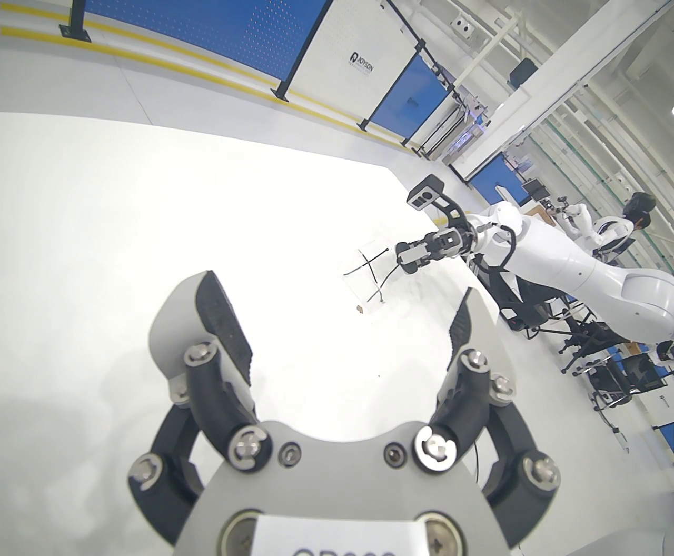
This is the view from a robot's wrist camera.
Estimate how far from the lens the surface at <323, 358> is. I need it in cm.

The z-distance from the camera to the surface at <323, 358> is 28.5cm.

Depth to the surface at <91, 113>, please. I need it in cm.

The surface at <91, 113> appears at a camera distance of 96.0cm.

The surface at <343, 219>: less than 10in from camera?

No.

